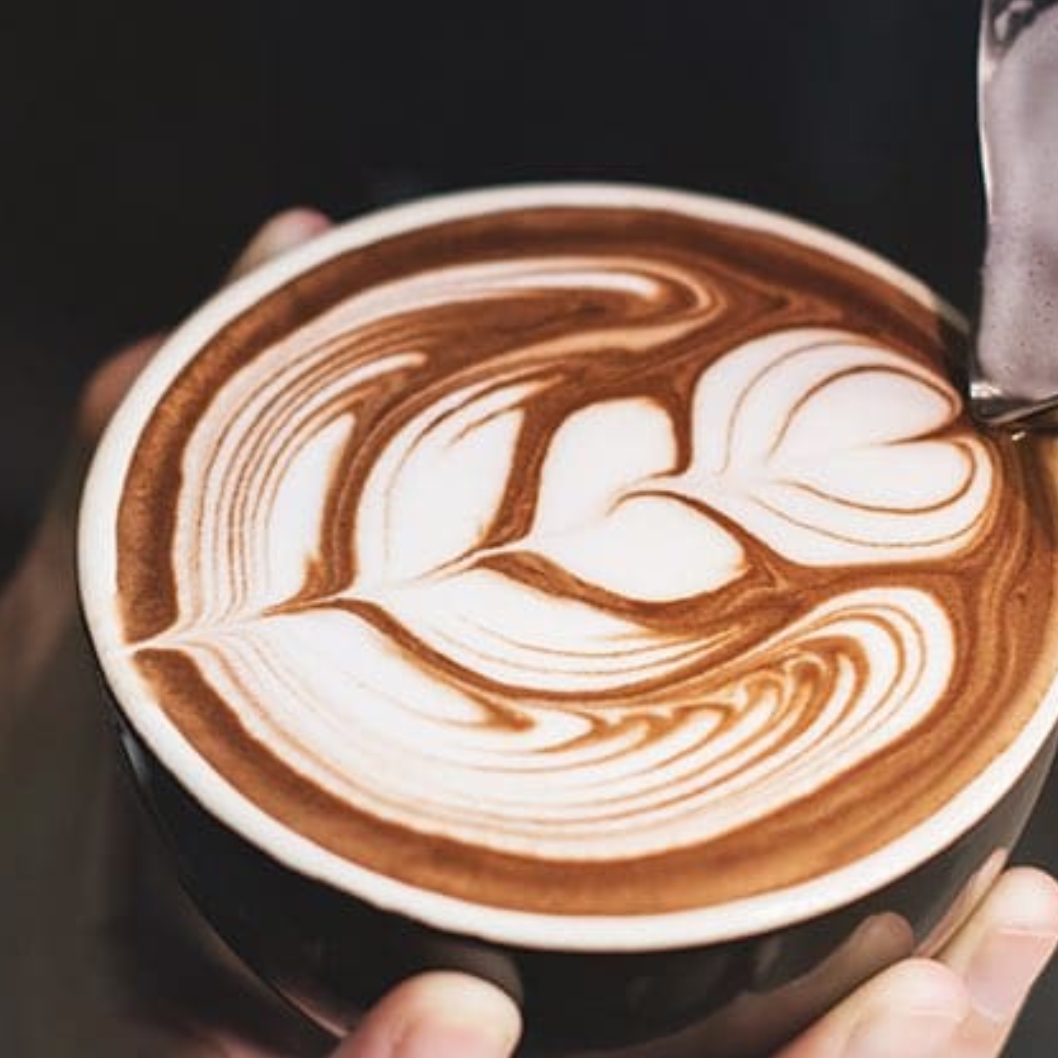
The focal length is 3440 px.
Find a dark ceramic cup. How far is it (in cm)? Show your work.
Location: (553, 965)
Edge pixels: (87, 626), (929, 947)
Span in the image = √((929 - 87)² + (947 - 626)²) = 901 px
Real span ≈ 8.4 cm
Distance from the camera = focal length × real span / span in the image = 3440 × 8.4 / 901 = 32.1 cm
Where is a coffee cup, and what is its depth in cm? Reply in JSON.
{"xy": [581, 624], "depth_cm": 34.5}
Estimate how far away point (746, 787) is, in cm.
32.6
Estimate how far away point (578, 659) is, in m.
0.340
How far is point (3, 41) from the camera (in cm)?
50.6
